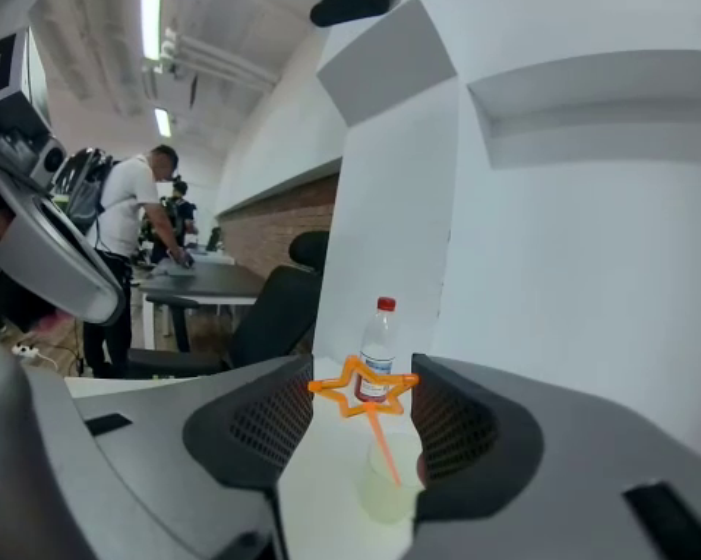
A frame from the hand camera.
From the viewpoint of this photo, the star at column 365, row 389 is 352 millimetres away.
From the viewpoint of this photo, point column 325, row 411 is 390 millimetres away.
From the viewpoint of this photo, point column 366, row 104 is 483 millimetres away.
